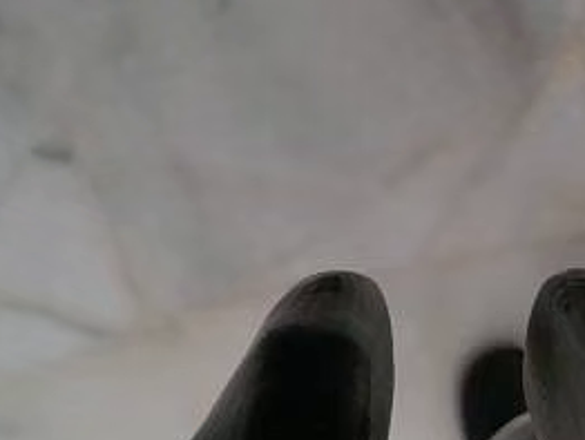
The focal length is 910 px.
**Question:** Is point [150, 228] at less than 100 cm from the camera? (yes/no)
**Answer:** yes

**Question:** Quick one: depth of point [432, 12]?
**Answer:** 69.7 cm

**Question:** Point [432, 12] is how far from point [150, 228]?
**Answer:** 28.0 cm

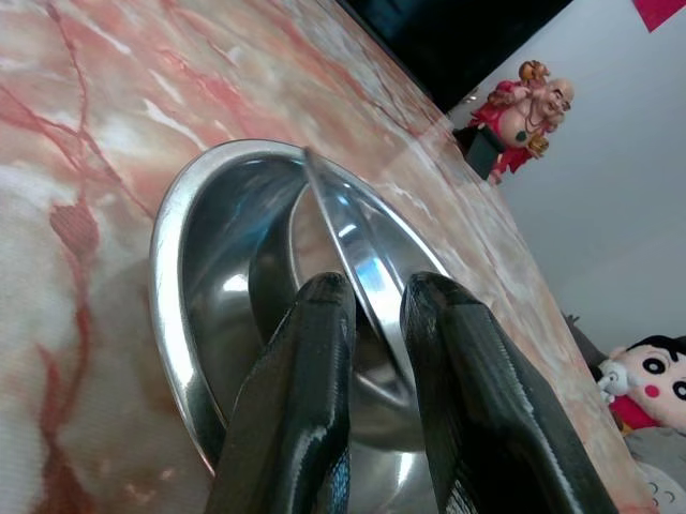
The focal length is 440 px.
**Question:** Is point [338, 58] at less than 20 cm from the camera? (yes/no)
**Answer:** no

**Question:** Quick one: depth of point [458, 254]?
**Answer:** 43.2 cm

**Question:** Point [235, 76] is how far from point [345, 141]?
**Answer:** 11.3 cm

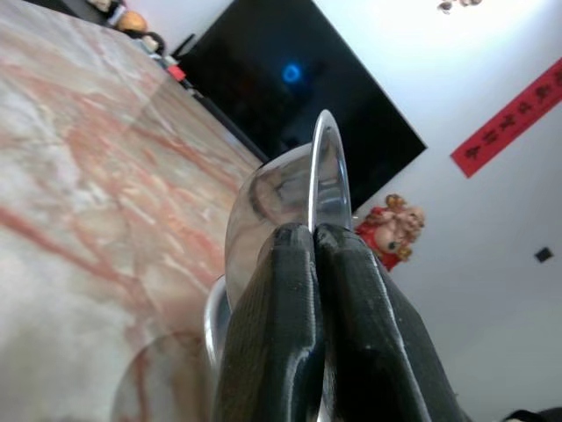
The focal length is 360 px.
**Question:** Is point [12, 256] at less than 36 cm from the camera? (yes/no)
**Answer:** yes

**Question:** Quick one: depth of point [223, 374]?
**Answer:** 6.2 cm

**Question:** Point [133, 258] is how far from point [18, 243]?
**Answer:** 7.5 cm

